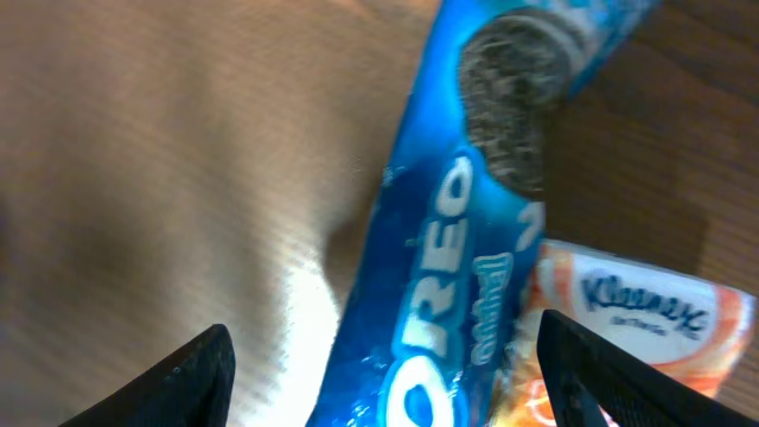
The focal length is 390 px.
Prompt: If x runs from the photo's left edge rightward, is the orange-and-white Kleenex tissue pack at [627, 320]'s x minus the blue Oreo pack at [461, 273]'s x negative? Return JSON.
Response: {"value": "no"}

Prompt: To get the blue Oreo pack at [461, 273] sliding toward the orange-and-white Kleenex tissue pack at [627, 320], which side of it do I hit, right or left, camera view? Return JSON.
Response: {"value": "left"}

